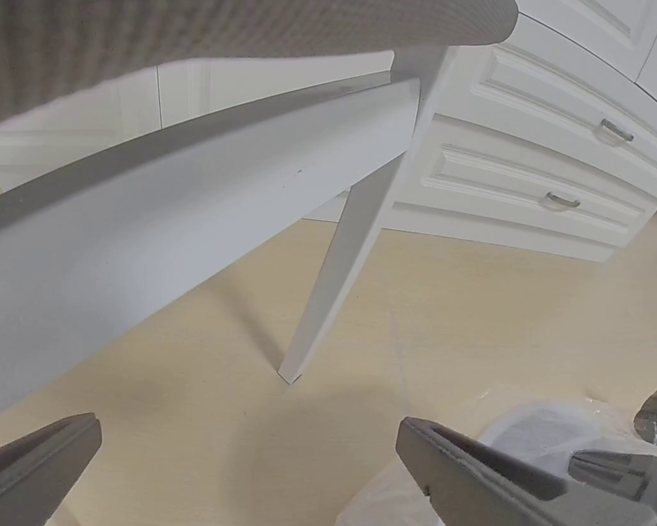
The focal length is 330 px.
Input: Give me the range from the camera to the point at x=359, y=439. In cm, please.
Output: 40.6 centimetres.
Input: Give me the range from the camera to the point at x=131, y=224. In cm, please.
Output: 5.8 centimetres.
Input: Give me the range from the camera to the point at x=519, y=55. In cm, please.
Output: 42.1 centimetres.
